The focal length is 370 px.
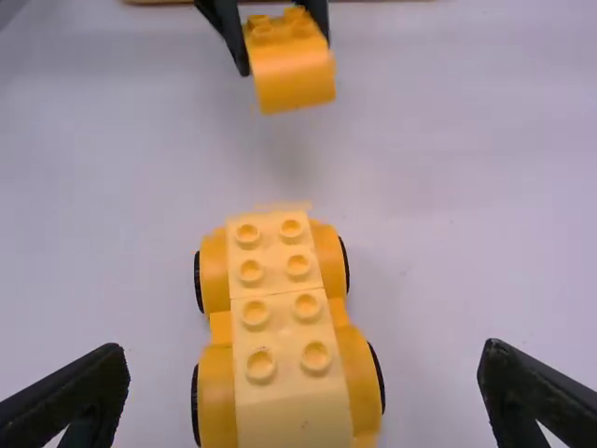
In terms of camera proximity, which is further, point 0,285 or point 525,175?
point 525,175

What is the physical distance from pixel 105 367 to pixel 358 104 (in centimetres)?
24.0

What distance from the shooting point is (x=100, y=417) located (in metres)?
0.084

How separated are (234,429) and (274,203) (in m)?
0.121

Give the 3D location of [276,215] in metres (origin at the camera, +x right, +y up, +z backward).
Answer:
(-0.009, 0.005, -0.146)

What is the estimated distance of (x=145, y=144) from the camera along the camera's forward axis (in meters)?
0.235

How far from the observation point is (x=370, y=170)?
0.223 metres

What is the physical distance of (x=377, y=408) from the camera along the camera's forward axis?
11.4cm

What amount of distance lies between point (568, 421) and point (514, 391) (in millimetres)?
15

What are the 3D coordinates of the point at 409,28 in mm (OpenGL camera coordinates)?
(108, 198, -359)

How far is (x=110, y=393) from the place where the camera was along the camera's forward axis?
0.088 metres

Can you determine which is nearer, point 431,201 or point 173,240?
point 173,240

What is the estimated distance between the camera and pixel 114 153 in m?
0.228

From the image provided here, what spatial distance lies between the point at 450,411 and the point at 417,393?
0.013m

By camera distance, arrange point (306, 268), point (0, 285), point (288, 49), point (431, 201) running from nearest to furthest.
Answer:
point (306, 268), point (288, 49), point (0, 285), point (431, 201)

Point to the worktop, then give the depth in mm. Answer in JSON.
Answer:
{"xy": [485, 206], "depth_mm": 206}

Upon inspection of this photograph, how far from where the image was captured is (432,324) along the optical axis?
0.160 meters

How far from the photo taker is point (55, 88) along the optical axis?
276 mm
